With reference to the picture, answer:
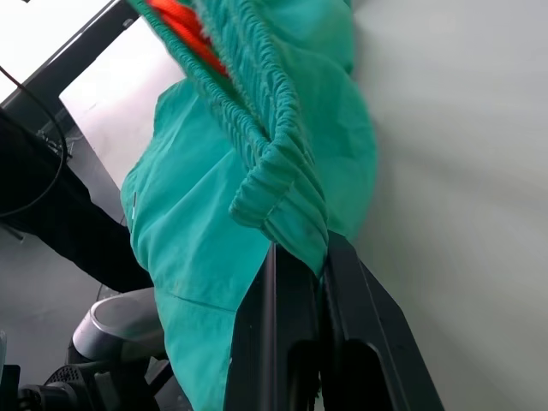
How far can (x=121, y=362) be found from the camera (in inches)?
14.72

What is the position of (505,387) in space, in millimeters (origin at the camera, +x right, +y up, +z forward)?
(86, -66, 122)

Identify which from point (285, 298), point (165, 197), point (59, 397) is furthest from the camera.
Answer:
point (59, 397)

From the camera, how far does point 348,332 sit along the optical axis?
0.059 meters

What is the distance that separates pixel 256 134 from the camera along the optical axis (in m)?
0.082

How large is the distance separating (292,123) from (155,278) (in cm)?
13.0

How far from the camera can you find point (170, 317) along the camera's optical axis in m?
0.144

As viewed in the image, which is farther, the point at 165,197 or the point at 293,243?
the point at 165,197

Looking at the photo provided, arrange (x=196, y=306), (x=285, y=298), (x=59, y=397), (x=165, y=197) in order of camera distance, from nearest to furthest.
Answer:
(x=285, y=298) < (x=196, y=306) < (x=165, y=197) < (x=59, y=397)

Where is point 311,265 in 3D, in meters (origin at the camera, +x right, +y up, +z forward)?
(0.008, -0.012, 0.069)

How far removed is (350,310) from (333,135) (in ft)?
0.398

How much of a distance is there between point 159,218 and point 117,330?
0.262 m

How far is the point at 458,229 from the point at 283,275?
12.6 cm

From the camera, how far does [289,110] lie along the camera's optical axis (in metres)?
0.075

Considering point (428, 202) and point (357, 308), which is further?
point (428, 202)

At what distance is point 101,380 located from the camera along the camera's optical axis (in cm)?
32.7

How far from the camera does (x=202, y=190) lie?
7.10 inches

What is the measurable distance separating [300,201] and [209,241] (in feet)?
0.311

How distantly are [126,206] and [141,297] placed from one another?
0.241 meters

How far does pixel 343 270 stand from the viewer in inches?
2.68

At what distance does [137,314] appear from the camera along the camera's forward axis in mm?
397

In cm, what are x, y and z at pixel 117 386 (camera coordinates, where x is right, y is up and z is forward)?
(-15.1, -18.0, 33.2)

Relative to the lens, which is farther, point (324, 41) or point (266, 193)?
point (324, 41)
